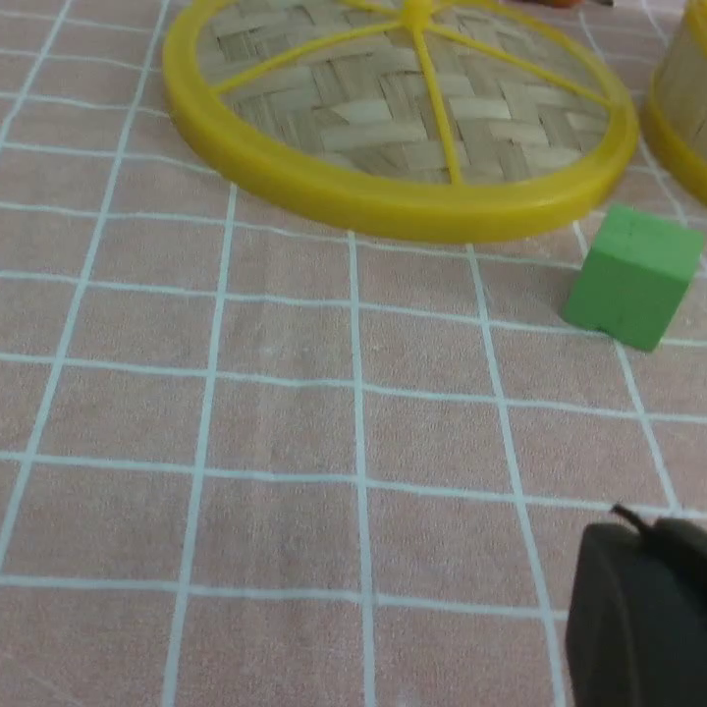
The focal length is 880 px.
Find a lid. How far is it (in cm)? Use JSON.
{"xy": [400, 119], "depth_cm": 37.0}
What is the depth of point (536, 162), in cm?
37.0
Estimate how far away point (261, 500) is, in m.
0.255
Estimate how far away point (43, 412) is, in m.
0.269
